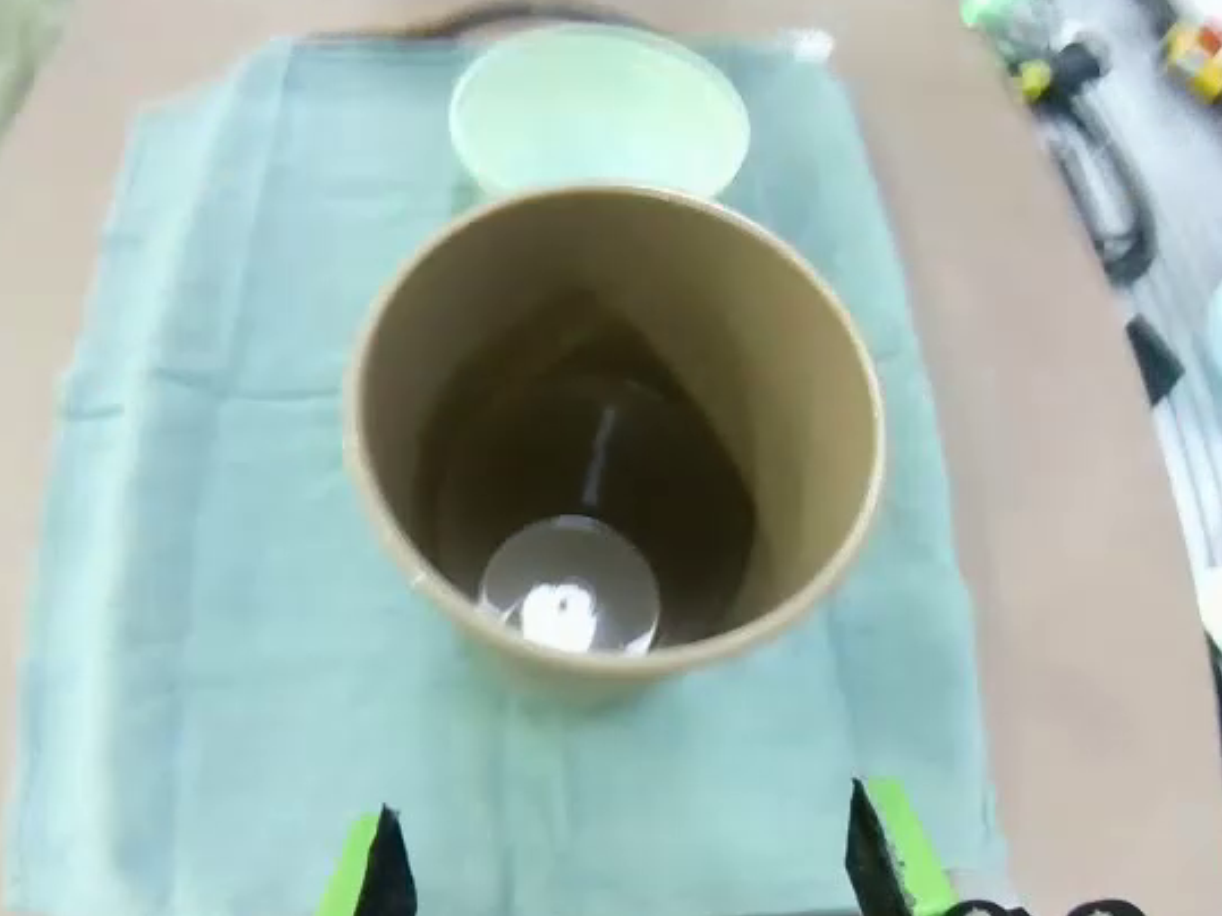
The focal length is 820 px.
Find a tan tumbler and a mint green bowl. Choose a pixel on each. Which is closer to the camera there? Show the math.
Tan tumbler: pixel (613, 411), depth ≈ 21.2 cm
Mint green bowl: pixel (558, 105), depth ≈ 30.0 cm
Depths: 21.2 < 30.0
Closer: tan tumbler
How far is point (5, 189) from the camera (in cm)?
32.7
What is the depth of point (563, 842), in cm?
25.1
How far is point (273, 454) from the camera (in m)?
0.282
